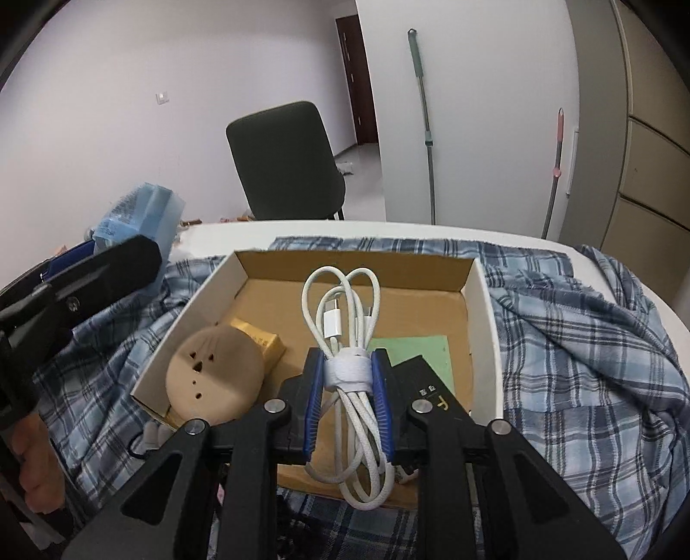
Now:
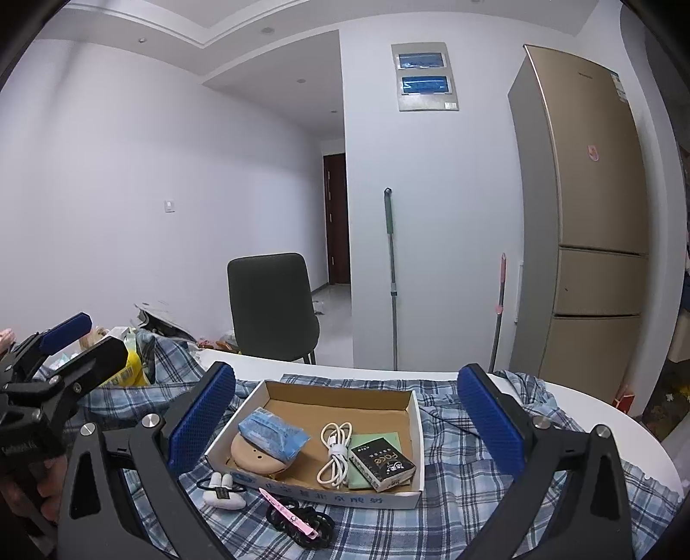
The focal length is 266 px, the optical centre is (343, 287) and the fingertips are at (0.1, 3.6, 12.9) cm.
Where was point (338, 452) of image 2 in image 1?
[347, 379]
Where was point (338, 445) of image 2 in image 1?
[350, 352]
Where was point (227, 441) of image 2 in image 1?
[163, 366]
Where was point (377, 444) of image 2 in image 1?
[413, 371]
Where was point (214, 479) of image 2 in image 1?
[147, 435]
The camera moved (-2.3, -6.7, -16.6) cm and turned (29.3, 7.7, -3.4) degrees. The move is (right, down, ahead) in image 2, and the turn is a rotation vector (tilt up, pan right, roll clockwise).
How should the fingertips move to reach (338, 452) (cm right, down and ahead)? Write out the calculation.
Match in image 1: (347, 379)
Lens distortion: too large to triangulate
Estimated depth ≈ 27.3 cm
Right of the camera ≈ -0.6 cm
Down from the camera ≈ 19.7 cm
Offset = (right, down, depth) - fingertips = (-0.6, 19.7, 27.3) - (0.1, 3.6, 12.9) = (-0.7, 16.1, 14.4) cm
If I closed now, would that point be between the fingertips? no
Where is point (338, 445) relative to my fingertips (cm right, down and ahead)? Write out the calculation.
Match in image 1: (350, 352)
Lens distortion: too large to triangulate
Estimated depth ≈ 28.6 cm
Right of the camera ≈ -0.6 cm
Down from the camera ≈ 19.5 cm
Offset = (right, down, depth) - fingertips = (-0.6, 19.5, 28.6) - (0.1, 3.6, 12.9) = (-0.7, 15.9, 15.7) cm
If I closed now, would that point be between the fingertips? no
